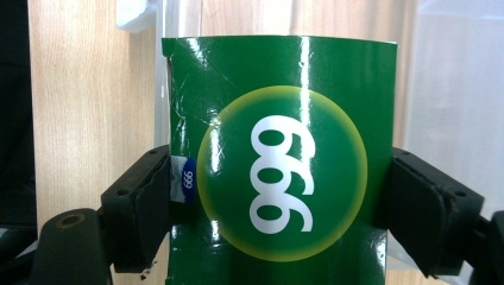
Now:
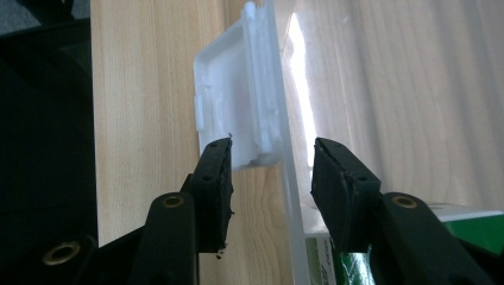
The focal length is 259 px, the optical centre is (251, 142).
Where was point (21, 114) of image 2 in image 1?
out of view
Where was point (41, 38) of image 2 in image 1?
out of view
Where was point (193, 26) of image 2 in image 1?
out of view
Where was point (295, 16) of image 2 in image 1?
out of view
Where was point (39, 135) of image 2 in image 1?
out of view
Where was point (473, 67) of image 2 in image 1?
out of view
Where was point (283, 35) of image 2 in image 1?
out of view
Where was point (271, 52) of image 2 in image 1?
out of view
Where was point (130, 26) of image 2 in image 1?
out of view
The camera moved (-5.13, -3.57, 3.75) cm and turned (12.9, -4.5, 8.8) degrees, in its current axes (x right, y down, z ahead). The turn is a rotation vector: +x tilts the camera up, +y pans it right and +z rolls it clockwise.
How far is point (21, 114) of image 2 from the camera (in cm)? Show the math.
Match in image 1: out of view, so can't triangulate
Estimated depth: about 21.9 cm
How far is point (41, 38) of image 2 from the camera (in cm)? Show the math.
Match in image 1: out of view, so can't triangulate
Estimated depth: about 30.8 cm
